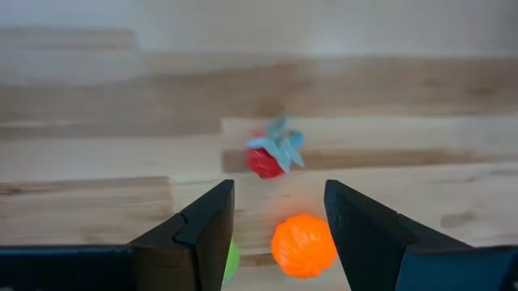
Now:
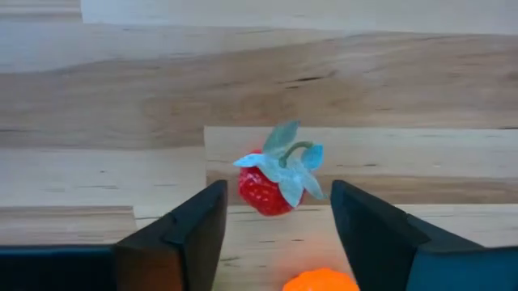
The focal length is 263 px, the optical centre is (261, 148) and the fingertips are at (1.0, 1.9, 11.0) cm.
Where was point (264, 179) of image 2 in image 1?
[265, 154]
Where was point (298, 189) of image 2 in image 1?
[288, 160]
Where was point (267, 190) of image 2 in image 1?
[267, 162]
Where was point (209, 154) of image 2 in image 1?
[224, 138]
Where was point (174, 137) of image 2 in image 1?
[199, 128]
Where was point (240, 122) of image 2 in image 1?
[246, 116]
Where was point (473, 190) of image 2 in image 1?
[404, 157]
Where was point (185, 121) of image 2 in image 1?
[207, 116]
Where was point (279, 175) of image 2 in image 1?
[275, 152]
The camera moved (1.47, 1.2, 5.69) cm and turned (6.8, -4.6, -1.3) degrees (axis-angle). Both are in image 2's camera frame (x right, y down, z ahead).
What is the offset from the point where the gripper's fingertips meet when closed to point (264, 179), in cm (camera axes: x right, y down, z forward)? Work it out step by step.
Match in image 1: (265, 154)
Lens distortion: small
With the camera's turn undone = (265, 154) rotated by (-6.8, 4.6, 1.3) degrees = (286, 186)
Parallax in x = 286 − 264 = 22 px
Pixels from centre = 286 − 261 = 25 px
Depth = (focal length × move right − pixels from centre × move ahead) / parallax = (263 × 1.47 − 25 × 5.69) / 22 = (386.61 − 142.25) / 22 = 244.36 / 22 = 11.1 cm
Right of the camera = (x − centre x) × depth / focal length = (264 − 261) × 11.1 / 263 = 0.1 cm
Down from the camera = (y − centre y) × depth / focal length = (179 − 148) × 11.1 / 263 = 1.3 cm
Offset = (right, down, depth) − fingertips = (0.1, 1.3, 11.1) − (1.0, 1.9, 11.0) = (-0.9, -0.6, 0.1) cm
Is that point where the fingertips would close? yes
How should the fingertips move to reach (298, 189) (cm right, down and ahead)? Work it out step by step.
Match in image 1: (288, 160)
Lens distortion: small, but there's too little parallax to triangulate reliably
Estimated depth ≈ 10.5 cm
Right of the camera = (x − centre x) × depth / focal length = (298 − 261) × 10.5 / 263 = 1.5 cm
Down from the camera = (y − centre y) × depth / focal length = (189 − 148) × 10.5 / 263 = 1.6 cm
Offset = (right, down, depth) − fingertips = (1.5, 1.6, 10.5) − (1.0, 1.9, 11.0) = (0.5, -0.3, -0.5) cm
Is that point where the fingertips would close? yes
